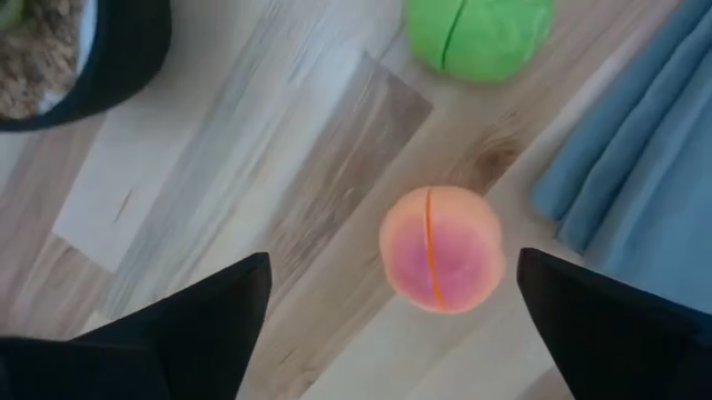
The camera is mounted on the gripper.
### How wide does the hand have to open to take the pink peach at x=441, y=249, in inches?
~1.9 in

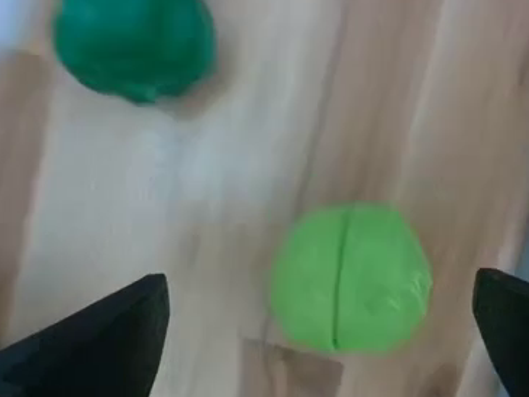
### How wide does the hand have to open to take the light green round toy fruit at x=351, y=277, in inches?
~1.9 in

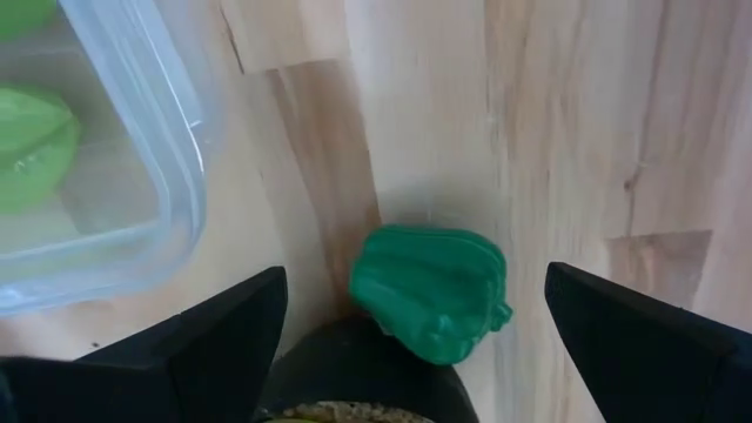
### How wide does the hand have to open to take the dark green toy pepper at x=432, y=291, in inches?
~2.2 in

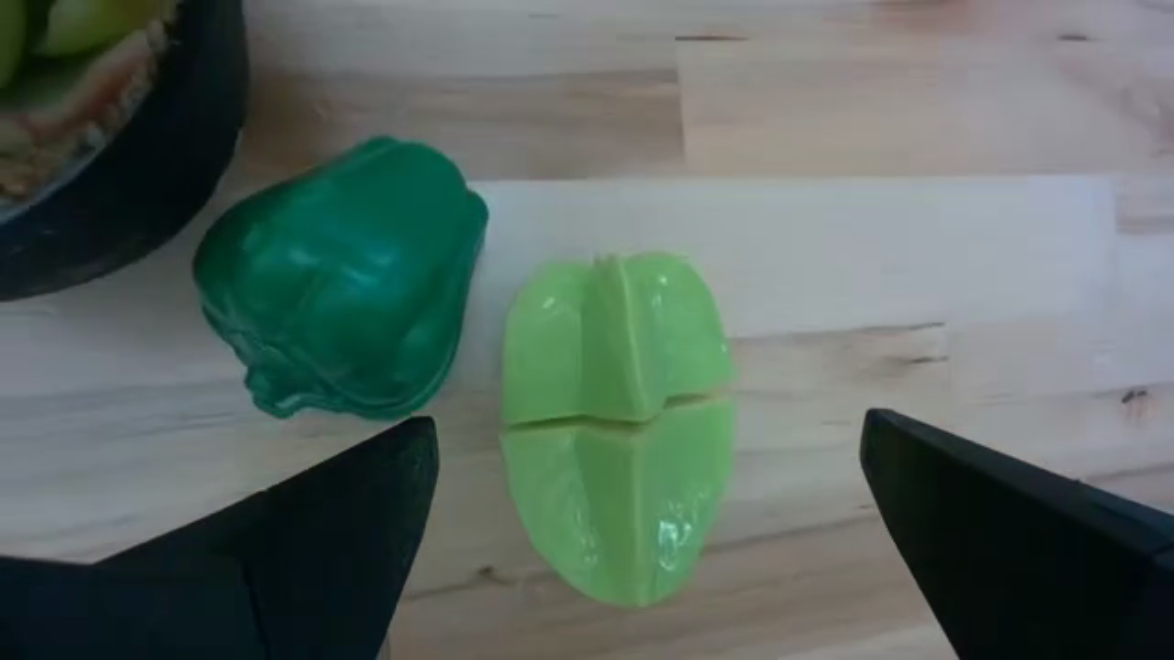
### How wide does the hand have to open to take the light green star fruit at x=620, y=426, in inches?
~1.9 in

